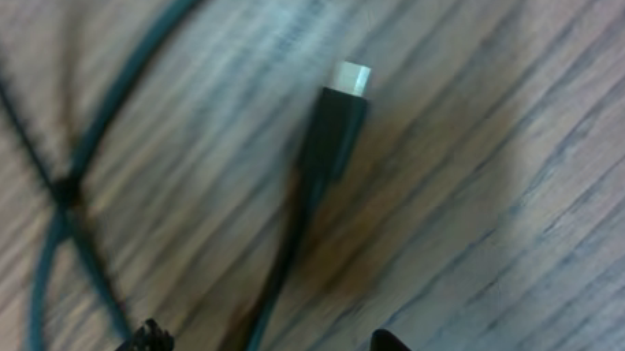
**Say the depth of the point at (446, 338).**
approximately 11.5 cm

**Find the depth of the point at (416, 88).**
approximately 10.8 cm

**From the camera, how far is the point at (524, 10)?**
approximately 10.5 cm

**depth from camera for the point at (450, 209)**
approximately 11.1 cm

